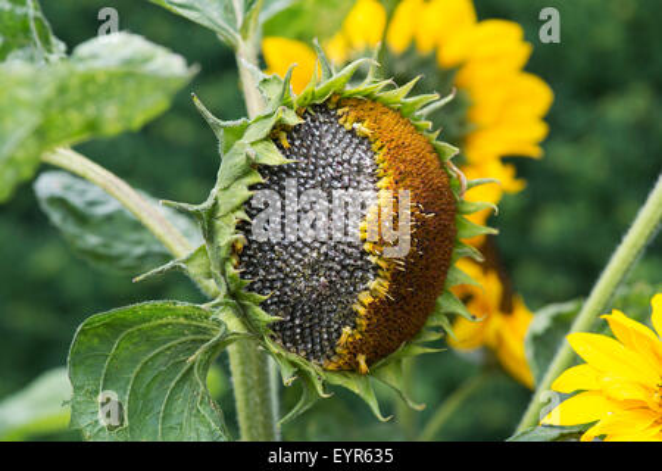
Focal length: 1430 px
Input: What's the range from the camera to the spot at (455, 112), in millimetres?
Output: 1062mm
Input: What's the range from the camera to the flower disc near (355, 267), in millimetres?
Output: 679mm
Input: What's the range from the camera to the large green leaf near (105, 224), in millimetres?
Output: 933mm
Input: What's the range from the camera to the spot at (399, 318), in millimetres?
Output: 695mm
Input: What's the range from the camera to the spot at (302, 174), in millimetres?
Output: 685mm
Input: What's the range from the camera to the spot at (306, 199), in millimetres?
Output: 679mm
